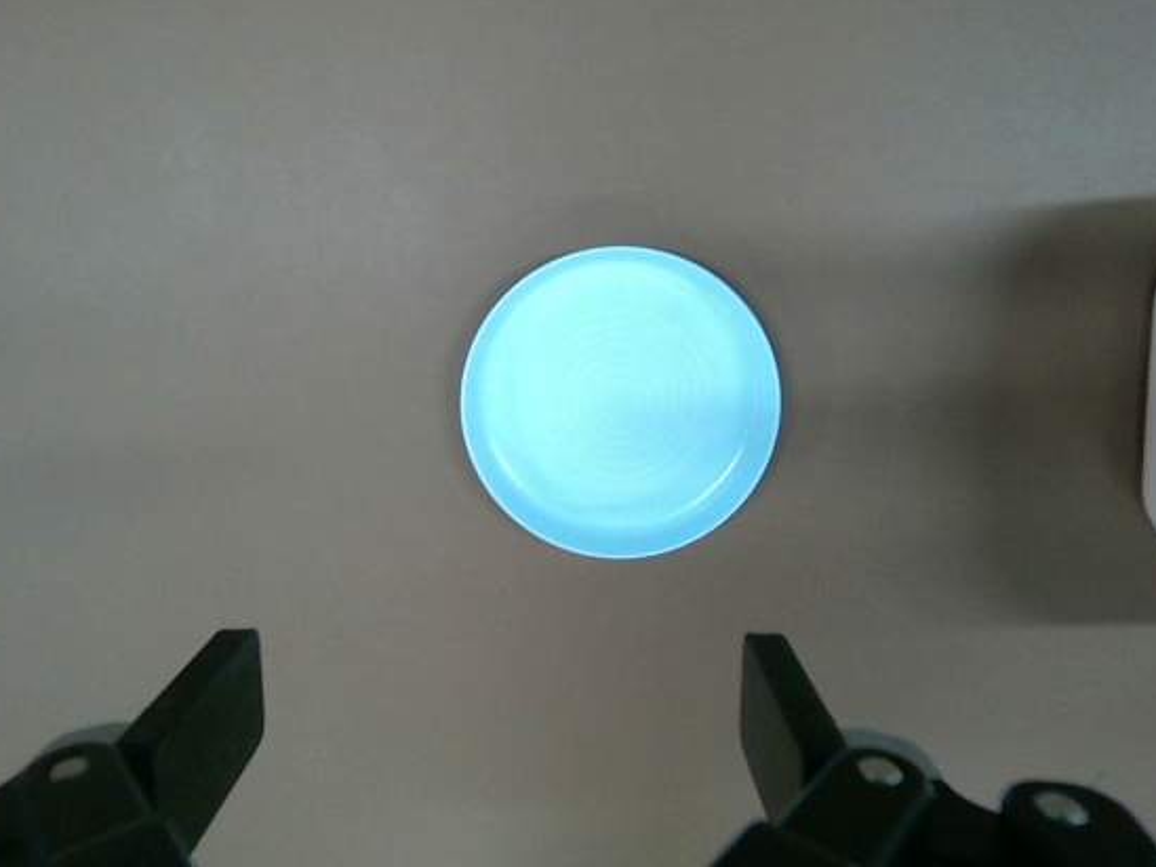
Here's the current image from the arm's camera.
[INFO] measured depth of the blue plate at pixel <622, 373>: 490 millimetres
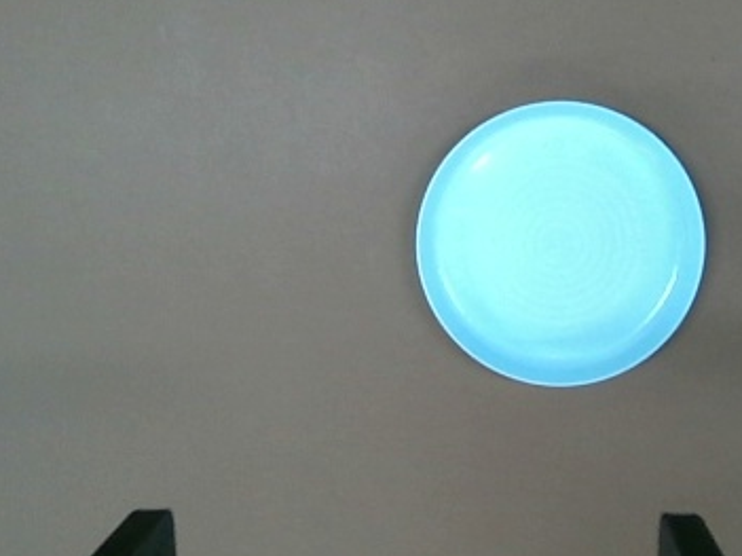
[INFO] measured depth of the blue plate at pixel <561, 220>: 545 millimetres
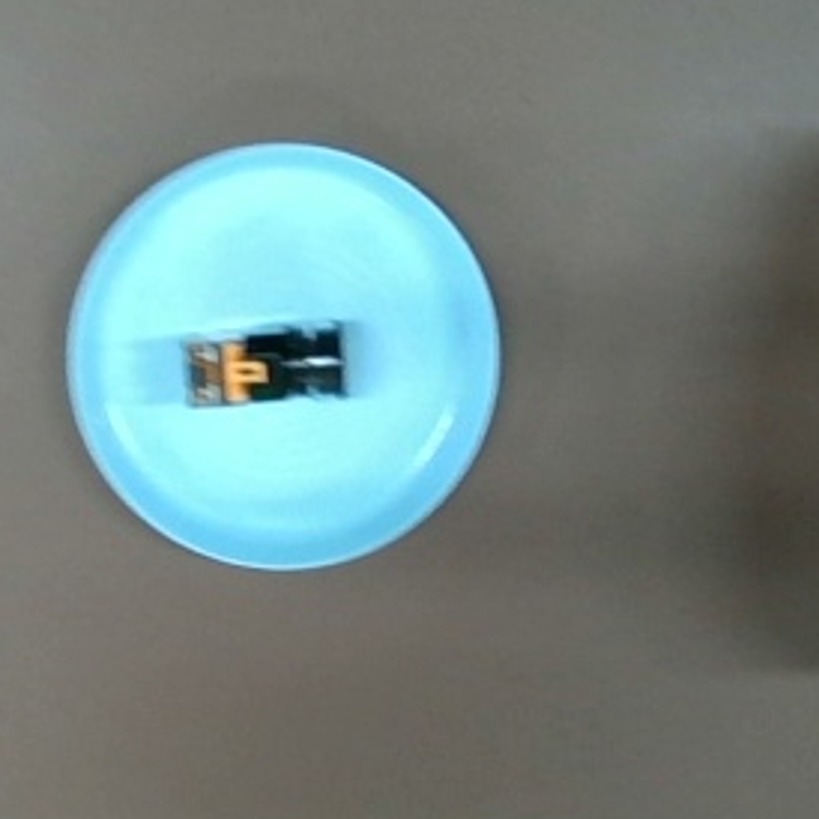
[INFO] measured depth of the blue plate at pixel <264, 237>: 509 millimetres
